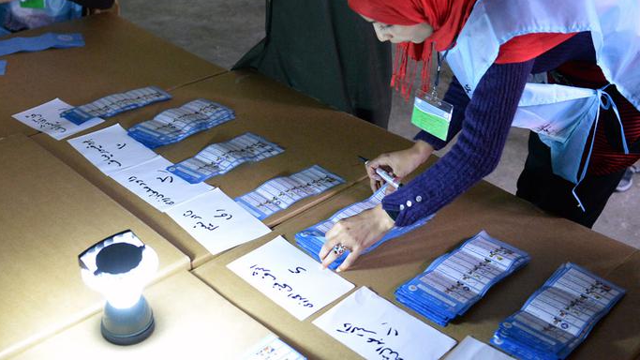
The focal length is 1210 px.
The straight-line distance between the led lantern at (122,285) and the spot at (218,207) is 0.57 m.
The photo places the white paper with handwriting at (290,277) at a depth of 2.78 m.
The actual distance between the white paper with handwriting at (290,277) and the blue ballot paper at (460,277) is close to 0.39 m.
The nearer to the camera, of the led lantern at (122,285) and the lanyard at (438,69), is the led lantern.
